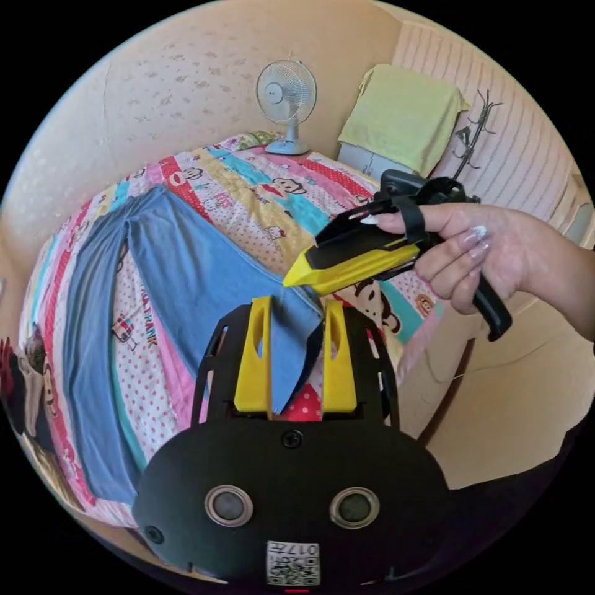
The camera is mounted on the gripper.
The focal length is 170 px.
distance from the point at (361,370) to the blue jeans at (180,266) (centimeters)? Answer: roughly 37.0 centimeters
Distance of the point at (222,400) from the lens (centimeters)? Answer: roughly 6.1 centimeters
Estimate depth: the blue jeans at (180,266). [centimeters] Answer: roughly 30.3 centimeters
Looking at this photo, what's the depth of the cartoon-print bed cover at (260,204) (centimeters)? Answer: roughly 43.4 centimeters
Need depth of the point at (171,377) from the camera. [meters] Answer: roughly 0.209 meters
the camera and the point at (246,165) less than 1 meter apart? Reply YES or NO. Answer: YES
